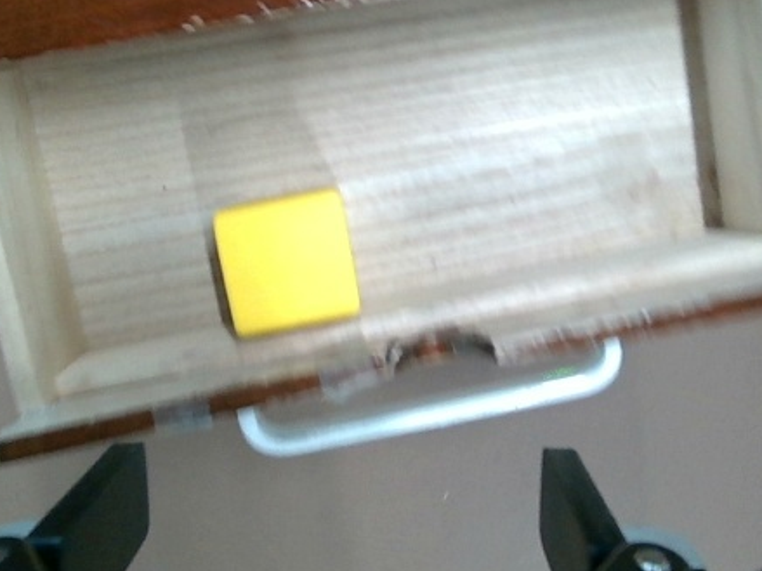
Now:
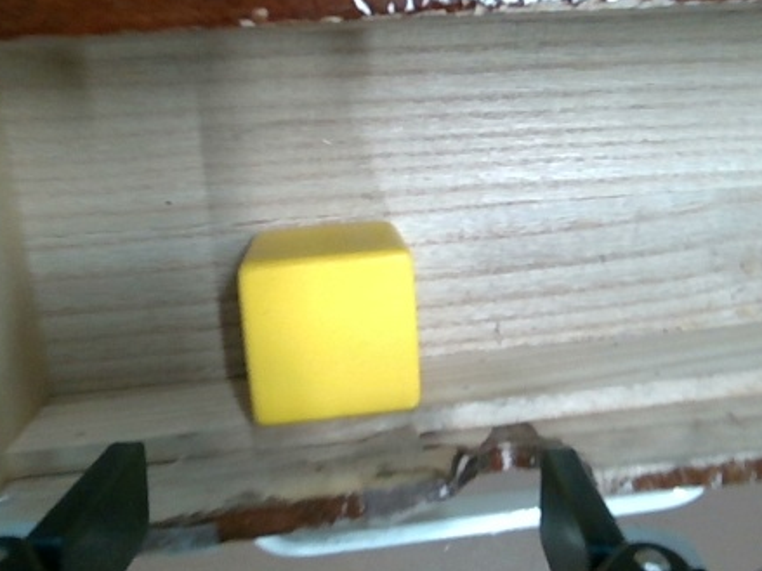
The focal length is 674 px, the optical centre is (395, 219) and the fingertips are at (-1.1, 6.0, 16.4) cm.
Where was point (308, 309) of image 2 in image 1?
[264, 243]
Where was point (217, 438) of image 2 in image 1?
[211, 354]
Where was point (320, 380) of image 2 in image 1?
[280, 297]
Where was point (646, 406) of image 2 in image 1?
[545, 300]
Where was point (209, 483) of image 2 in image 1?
[203, 379]
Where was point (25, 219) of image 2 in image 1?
[58, 211]
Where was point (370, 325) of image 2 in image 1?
[315, 251]
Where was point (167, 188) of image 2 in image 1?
[162, 176]
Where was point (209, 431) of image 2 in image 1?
[205, 349]
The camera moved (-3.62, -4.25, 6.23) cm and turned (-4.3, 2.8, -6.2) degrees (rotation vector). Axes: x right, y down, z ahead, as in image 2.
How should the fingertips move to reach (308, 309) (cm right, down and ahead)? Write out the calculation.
Match in image 1: (264, 243)
Lens distortion: small
Without the rotation = (264, 243) rotated by (4.3, -2.8, 6.2) degrees = (230, 176)
Disparity in y = 176 - 309 = -133 px
Pixels from centre = 176 - 219 = -43 px
Depth = (focal length * move down - pixels from centre * move ahead) / disparity = (674 * (-4.25) - (-43) * 6.23) / (-133) = (-2864.5 - (-267.89)) / (-133) = -2596.61 / (-133) = 19.5 cm
Right of the camera = (x - centre x) * depth / focal length = (308 - 395) * 19.5 / 674 = -2.5 cm
Down from the camera = (y - centre y) * depth / focal length = (309 - 219) * 19.5 / 674 = 2.6 cm
Offset = (right, down, depth) - fingertips = (-2.5, 2.6, 19.5) - (-1.1, 6.0, 16.4) = (-1.4, -3.4, 3.1) cm
Between the fingers? no
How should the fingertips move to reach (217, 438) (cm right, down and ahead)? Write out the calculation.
Match in image 1: (211, 354)
Lens distortion: small
Without the rotation = (211, 354) rotated by (4.3, -2.8, 6.2) degrees = (166, 281)
Disparity in y = 281 - 438 = -157 px
Pixels from centre = 281 - 219 = 62 px
Depth = (focal length * move down - pixels from centre * move ahead) / disparity = (674 * (-4.25) - 62 * 6.23) / (-157) = (-2864.5 - 386.26) / (-157) = -3250.76 / (-157) = 20.7 cm
Right of the camera = (x - centre x) * depth / focal length = (217 - 395) * 20.7 / 674 = -5.5 cm
Down from the camera = (y - centre y) * depth / focal length = (438 - 219) * 20.7 / 674 = 6.7 cm
Offset = (right, down, depth) - fingertips = (-5.5, 6.7, 20.7) - (-1.1, 6.0, 16.4) = (-4.4, 0.7, 4.3) cm
Between the fingers? no
